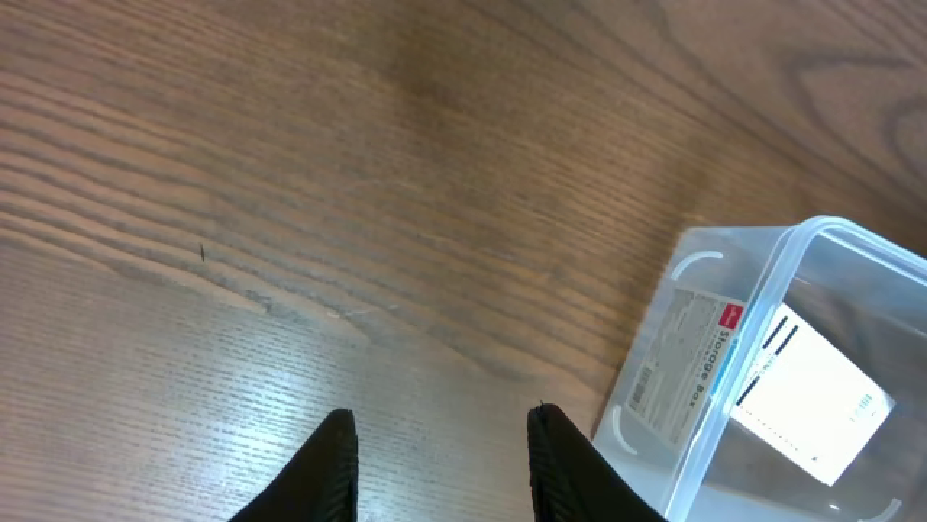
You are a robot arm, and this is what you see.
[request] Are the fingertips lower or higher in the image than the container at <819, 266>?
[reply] The fingertips are lower in the image.
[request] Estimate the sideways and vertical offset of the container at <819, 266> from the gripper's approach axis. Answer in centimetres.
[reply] You'd move 24.9 cm right and 7.5 cm down.
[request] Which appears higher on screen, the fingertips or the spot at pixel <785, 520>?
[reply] In the picture, the fingertips appear higher than the spot at pixel <785, 520>.
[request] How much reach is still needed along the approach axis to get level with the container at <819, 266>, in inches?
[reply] 8.8 in along the approach axis.
